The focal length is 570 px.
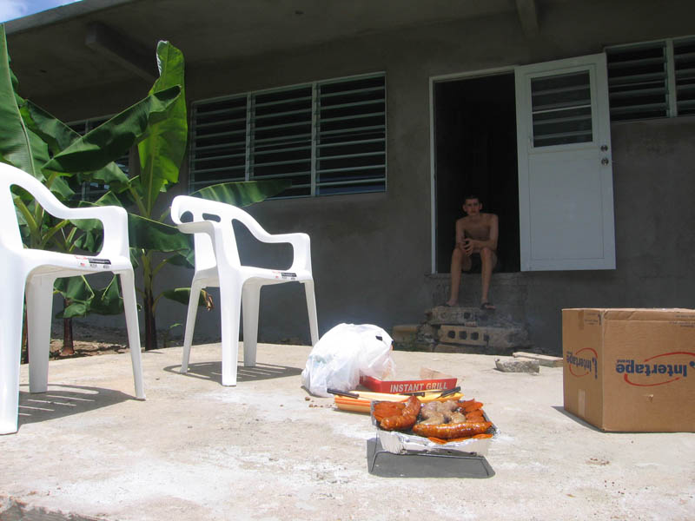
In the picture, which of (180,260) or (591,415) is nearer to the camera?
(591,415)

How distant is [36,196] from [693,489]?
2.48 meters

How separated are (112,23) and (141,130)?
9.12ft

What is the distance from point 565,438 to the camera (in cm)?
195

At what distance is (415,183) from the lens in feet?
18.3

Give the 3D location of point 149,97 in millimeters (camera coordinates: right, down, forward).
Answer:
(-1237, -1019, 3572)

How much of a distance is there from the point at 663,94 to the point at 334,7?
3038mm

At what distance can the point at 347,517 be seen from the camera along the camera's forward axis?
4.17ft

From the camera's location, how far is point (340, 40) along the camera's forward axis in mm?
5926

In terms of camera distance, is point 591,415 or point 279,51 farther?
point 279,51

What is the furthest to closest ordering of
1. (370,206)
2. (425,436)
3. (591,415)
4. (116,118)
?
(370,206)
(116,118)
(591,415)
(425,436)

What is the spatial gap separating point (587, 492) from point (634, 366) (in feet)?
2.33

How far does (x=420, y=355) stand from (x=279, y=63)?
147 inches

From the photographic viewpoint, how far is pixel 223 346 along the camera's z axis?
2.80 meters

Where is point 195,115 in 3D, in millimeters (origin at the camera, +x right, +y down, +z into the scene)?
(-1782, -1690, 6672)

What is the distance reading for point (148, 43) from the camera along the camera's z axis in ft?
19.8

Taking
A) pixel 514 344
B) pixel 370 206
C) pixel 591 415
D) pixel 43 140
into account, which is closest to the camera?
pixel 591 415

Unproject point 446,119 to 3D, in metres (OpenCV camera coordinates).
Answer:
(1.19, -1.71, 6.92)

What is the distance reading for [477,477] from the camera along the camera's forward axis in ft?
5.03

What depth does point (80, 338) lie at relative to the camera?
6.11 metres

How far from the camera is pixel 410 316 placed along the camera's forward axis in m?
5.50

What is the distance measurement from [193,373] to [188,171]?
391cm

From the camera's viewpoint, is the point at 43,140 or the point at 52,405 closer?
the point at 52,405
